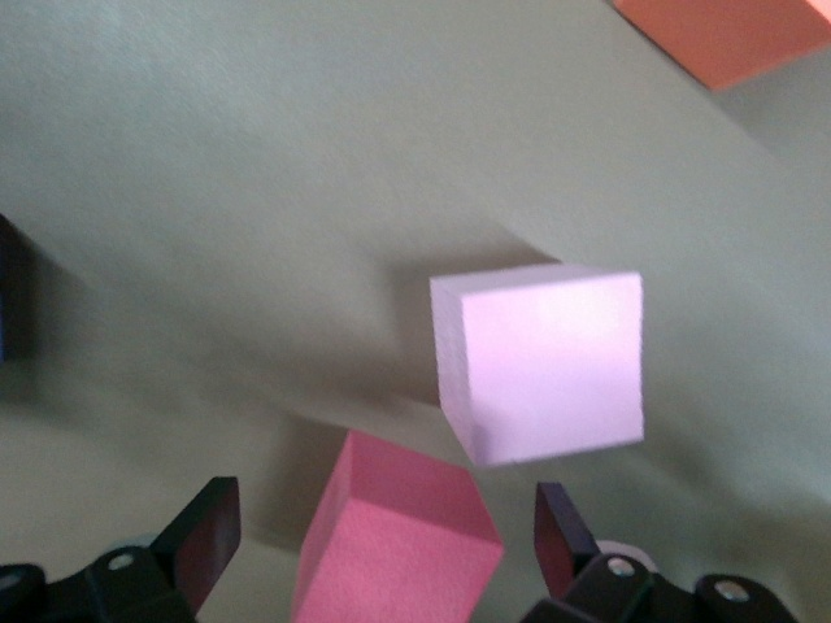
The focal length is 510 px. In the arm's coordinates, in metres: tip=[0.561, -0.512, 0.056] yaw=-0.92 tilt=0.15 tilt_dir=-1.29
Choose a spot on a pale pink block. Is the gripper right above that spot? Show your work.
Pale pink block: pixel (539, 364)
Spot straight below the gripper: (385, 491)
Error right in the image ≈ 0.051 m
Error up in the image ≈ 0.045 m
Image right, in the arm's axes = (cos(yaw), sin(yaw)) = (cos(-0.92), sin(-0.92)) = (0.606, -0.796)
Image up, in the arm's axes = (-sin(yaw), cos(yaw)) = (0.796, 0.606)
Move = error right × image right + error up × image up = 0.051 × (0.606, -0.796) + 0.045 × (0.796, 0.606) = (0.067, -0.013) m
New position = tip + move = (0.561, -0.512) + (0.067, -0.013) = (0.628, -0.525) m
Distance to move = √(0.067² + (-0.013)²) = 0.068 m
Lined up (within 0.02 m)? 0.068 ≥ 0.02, so no
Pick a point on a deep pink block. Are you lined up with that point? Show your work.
Deep pink block: pixel (396, 539)
Spot straight below the gripper: (385, 491)
Error right in the image ≈ 0.003 m
Error up in the image ≈ -0.013 m
Image right, in the arm's axes = (cos(yaw), sin(yaw)) = (cos(-0.92), sin(-0.92)) = (0.606, -0.796)
Image up, in the arm's axes = (-sin(yaw), cos(yaw)) = (0.796, 0.606)
Move = error right × image right + error up × image up = 0.003 × (0.606, -0.796) + (-0.013) × (0.796, 0.606) = (-0.009, -0.010) m
New position = tip + move = (0.561, -0.512) + (-0.009, -0.010) = (0.552, -0.522) m
Distance to move = √((-0.009)² + (-0.010)²) = 0.013 m
Lined up (within 0.02 m)? 0.013 < 0.02, so yes
